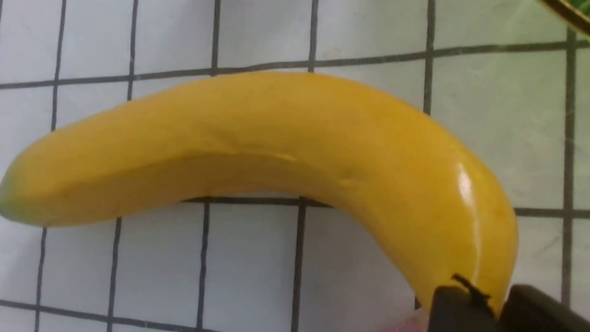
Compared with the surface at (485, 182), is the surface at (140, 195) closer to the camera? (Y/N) N
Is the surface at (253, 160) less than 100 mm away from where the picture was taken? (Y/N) N
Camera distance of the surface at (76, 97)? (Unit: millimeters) 260
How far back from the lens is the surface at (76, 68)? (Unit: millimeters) 262
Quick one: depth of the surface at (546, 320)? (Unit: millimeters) 101
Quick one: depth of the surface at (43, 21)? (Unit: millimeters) 276
